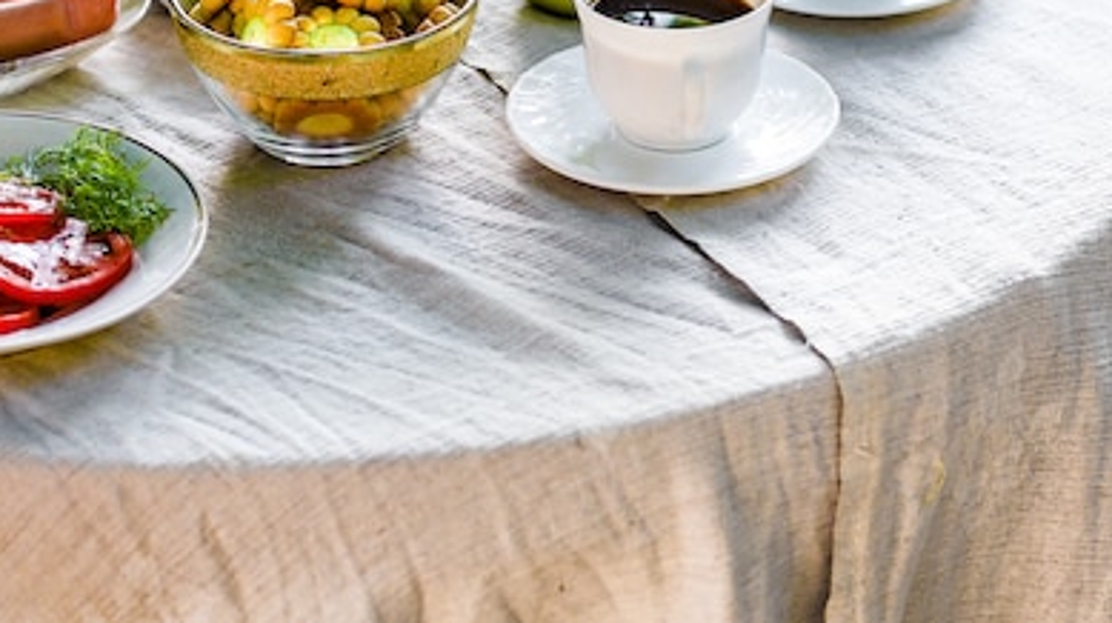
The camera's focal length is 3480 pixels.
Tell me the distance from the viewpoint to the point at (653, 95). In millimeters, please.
1542
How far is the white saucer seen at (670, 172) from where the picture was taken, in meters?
1.546
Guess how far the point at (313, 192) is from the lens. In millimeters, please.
1541
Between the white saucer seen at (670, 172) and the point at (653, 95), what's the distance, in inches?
1.4
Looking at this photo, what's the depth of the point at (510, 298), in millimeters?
1472
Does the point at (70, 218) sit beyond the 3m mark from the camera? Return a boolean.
false
